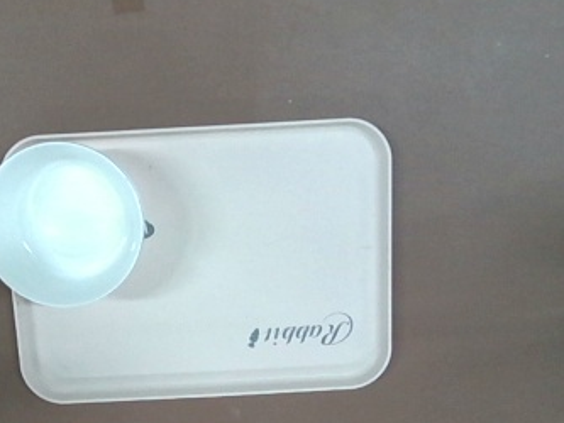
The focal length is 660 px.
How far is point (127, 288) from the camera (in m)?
0.537
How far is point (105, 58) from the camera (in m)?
0.503
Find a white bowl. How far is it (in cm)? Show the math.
Location: (61, 224)
Edge pixels: (61, 142), (61, 305)
Apparent size = 305 − 142 = 163 px
Physical size ≈ 12.0 cm
Depth = focal length × physical size ÷ apparent size = 660 × 12.0 ÷ 163 = 48.6 cm
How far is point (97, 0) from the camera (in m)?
0.495
